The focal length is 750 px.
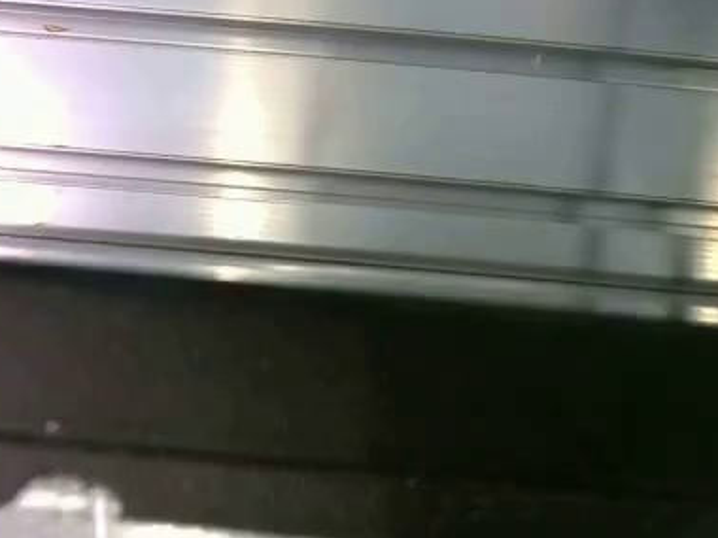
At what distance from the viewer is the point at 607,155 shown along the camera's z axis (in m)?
0.215

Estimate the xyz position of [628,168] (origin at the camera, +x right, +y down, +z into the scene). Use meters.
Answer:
(0.078, -0.029, 0.215)

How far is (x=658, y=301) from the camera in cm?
21.2

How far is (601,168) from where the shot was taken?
0.706 feet

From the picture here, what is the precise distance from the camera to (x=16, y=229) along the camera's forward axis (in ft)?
0.734

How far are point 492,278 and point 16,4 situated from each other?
15.6 cm

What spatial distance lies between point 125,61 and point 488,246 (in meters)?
0.116

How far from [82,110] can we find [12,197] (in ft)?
0.105

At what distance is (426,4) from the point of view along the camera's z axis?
21.8cm

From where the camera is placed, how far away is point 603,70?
0.215m

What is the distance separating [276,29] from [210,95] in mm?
27

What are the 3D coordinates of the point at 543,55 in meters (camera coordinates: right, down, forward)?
(0.053, -0.061, 0.216)

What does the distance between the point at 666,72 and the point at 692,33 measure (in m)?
0.013

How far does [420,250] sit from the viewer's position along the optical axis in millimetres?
219

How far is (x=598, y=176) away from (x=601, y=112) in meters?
0.018

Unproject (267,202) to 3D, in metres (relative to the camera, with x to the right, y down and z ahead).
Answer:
(-0.026, -0.019, 0.222)

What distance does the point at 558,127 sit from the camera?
0.709 feet

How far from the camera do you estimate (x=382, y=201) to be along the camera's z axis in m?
0.221
